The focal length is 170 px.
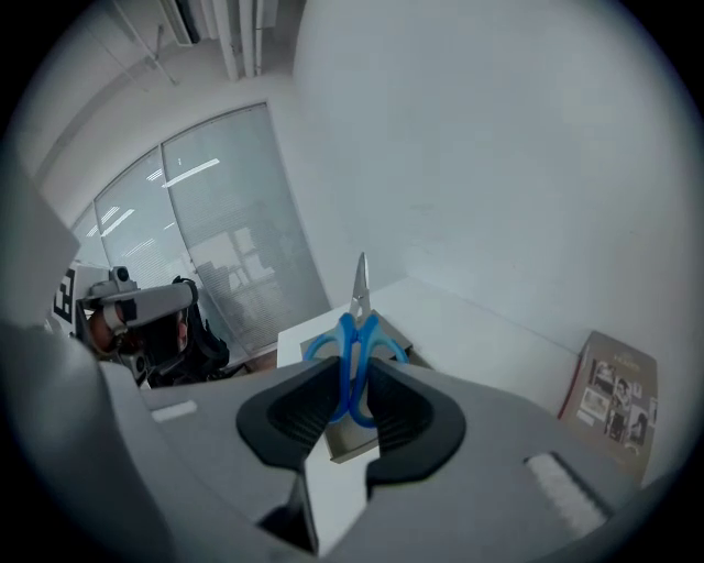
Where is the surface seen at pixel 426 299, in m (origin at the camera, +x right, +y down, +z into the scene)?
(0.248, 0.073, 0.539)

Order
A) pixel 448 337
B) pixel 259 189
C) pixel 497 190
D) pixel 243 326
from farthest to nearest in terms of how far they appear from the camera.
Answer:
pixel 243 326 > pixel 259 189 > pixel 448 337 > pixel 497 190

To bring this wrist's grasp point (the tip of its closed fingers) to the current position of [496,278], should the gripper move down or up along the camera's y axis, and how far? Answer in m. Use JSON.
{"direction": "up", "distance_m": 0.052}

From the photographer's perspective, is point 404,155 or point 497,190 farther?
point 404,155

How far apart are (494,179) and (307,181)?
139.5 centimetres

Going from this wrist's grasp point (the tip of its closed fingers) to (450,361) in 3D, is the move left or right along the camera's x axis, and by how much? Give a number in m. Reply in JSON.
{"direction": "right", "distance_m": 0.219}

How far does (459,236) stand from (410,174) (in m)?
0.251

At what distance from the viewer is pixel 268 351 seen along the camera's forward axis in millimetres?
1596

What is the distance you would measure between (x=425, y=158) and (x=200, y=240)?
168.8 cm

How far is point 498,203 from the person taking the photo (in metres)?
0.271

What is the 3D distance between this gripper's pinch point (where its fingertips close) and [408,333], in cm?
37.1

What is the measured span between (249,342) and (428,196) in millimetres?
1934

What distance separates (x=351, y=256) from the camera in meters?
1.407

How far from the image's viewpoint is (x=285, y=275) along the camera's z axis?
57.89 inches

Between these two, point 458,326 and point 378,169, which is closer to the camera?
point 458,326

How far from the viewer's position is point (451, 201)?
0.385 meters

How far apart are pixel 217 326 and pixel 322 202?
1.578m

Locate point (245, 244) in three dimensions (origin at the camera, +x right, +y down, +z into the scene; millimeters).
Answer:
(-930, -291, 1277)

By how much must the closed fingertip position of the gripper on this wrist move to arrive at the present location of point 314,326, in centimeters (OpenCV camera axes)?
(-13.5, 11.8, 46.8)

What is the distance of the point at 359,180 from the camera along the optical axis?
76.8cm

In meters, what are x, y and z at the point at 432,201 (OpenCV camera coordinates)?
(0.235, -0.228, 0.441)

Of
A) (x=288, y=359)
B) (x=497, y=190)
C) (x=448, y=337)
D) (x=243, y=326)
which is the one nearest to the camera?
(x=497, y=190)

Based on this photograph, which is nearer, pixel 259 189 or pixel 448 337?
pixel 448 337

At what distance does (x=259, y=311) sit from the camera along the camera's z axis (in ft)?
4.831

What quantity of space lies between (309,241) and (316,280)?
1.262ft

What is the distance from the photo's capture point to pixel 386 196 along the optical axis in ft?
2.072

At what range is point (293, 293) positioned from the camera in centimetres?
154.4
